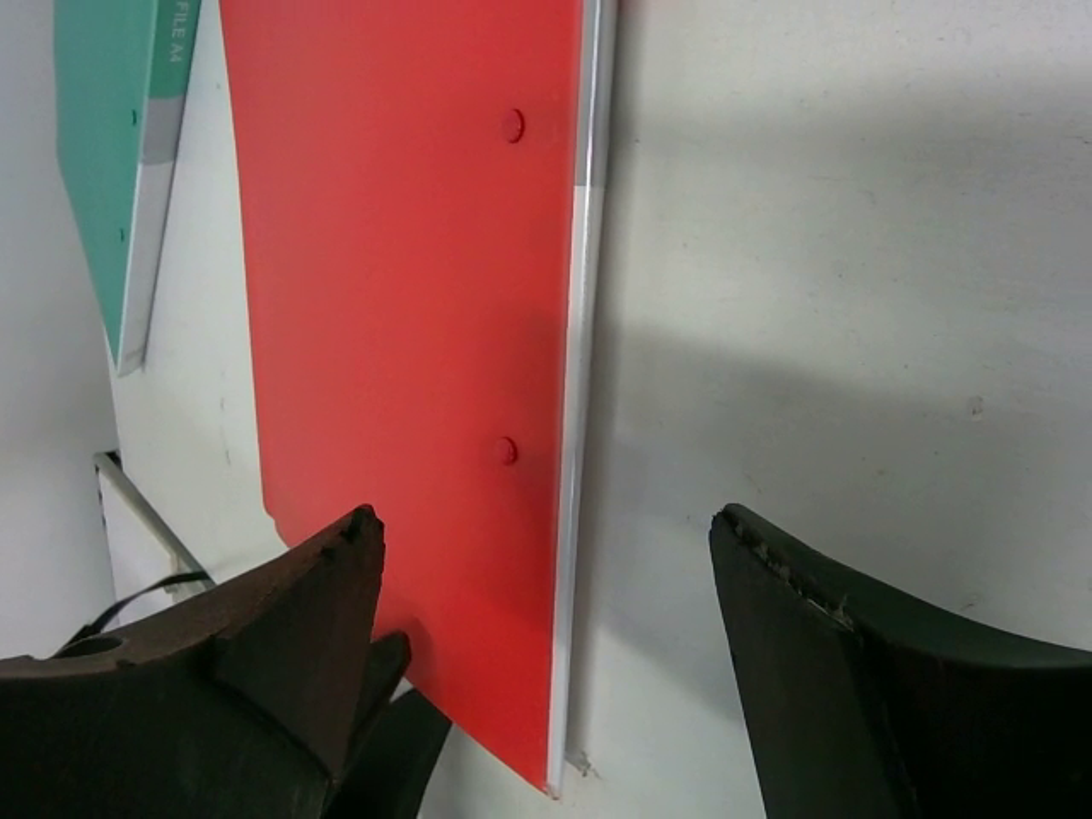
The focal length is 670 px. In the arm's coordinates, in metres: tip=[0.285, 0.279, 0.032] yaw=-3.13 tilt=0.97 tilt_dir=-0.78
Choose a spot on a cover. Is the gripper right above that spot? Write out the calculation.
Cover: at (410, 256)
Where the gripper would land: (660, 477)
Offset right in the picture ≈ -0.091 m
Offset up in the picture ≈ 0.058 m
Picture right, in the arm's axes = (cos(yaw), sin(yaw)) = (cos(-3.13), sin(-3.13)) = (-1.000, -0.012)
Picture up, in the arm's axes = (-sin(yaw), cos(yaw)) = (0.012, -1.000)
Move = offset right · picture right + offset up · picture up = -0.091 · (-1.000, -0.012) + 0.058 · (0.012, -1.000) = (0.092, -0.057) m
New position = tip + move = (0.285, 0.279) + (0.092, -0.057) = (0.377, 0.222) m
Length of the move = √(0.092² + (-0.057)²) = 0.108 m
Lined up (within 0.02 m)? 0.108 ≥ 0.02, so no
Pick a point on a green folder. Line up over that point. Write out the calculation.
Green folder: at (121, 152)
Where the gripper would land: (660, 477)
Offset right in the picture ≈ -0.371 m
Offset up in the picture ≈ 0.124 m
Picture right, in the arm's axes = (cos(yaw), sin(yaw)) = (cos(-3.13), sin(-3.13)) = (-1.000, -0.012)
Picture up, in the arm's axes = (-sin(yaw), cos(yaw)) = (0.012, -1.000)
Move = offset right · picture right + offset up · picture up = -0.371 · (-1.000, -0.012) + 0.124 · (0.012, -1.000) = (0.372, -0.120) m
New position = tip + move = (0.285, 0.279) + (0.372, -0.120) = (0.657, 0.159) m
Length of the move = √(0.372² + (-0.120)²) = 0.391 m
Lined up to begin with (within 0.02 m)? 0.391 ≥ 0.02, so no
